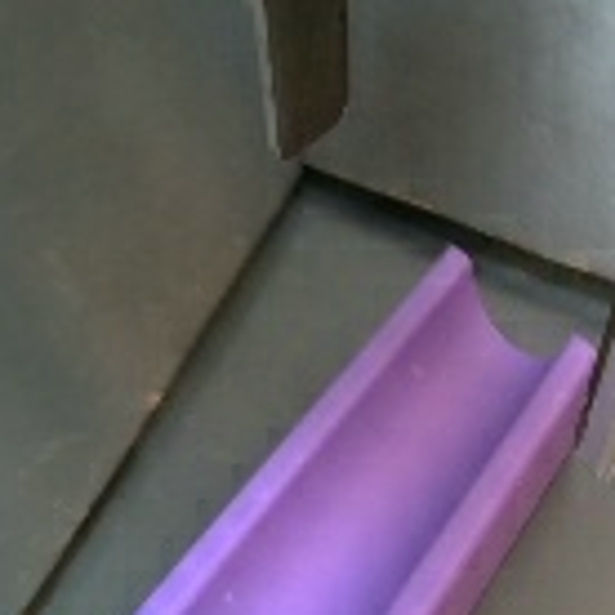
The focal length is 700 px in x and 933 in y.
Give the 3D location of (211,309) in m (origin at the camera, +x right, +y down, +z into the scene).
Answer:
(-0.035, 0.001, 0.266)

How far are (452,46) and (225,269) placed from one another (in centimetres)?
11.2

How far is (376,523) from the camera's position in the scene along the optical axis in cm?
19.9

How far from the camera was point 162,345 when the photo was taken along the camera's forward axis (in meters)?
0.25

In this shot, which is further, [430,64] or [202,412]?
[430,64]

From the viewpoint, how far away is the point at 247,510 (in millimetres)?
188

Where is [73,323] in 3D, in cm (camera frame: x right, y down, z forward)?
(-7.4, 0.4, 23.3)

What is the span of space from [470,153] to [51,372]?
0.540 ft

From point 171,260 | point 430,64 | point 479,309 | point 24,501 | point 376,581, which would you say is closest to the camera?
point 376,581

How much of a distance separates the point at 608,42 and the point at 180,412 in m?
0.19

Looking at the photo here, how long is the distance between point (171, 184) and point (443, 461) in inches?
4.92

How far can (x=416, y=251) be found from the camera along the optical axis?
0.936ft

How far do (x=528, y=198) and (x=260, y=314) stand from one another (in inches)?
4.31

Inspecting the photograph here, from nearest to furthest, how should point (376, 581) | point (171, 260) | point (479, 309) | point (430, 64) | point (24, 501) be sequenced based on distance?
1. point (376, 581)
2. point (24, 501)
3. point (479, 309)
4. point (171, 260)
5. point (430, 64)

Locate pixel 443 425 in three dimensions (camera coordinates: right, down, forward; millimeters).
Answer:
(43, 28, 217)

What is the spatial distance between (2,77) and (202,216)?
0.235 feet

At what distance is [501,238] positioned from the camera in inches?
10.73

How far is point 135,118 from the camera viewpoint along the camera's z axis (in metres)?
0.26

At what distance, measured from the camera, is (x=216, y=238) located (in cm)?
27.3

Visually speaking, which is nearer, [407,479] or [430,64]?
[407,479]

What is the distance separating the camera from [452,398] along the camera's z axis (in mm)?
222

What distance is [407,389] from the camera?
217 millimetres

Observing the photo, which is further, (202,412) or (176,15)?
(176,15)
